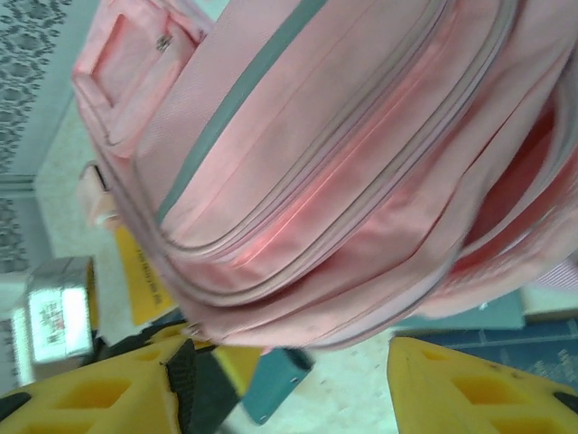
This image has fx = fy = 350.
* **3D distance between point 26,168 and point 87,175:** 419mm
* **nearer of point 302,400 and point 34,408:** point 34,408
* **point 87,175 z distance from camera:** 486mm
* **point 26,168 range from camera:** 773mm
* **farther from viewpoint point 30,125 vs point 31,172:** point 31,172
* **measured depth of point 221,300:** 188mm
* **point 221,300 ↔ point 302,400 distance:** 215mm
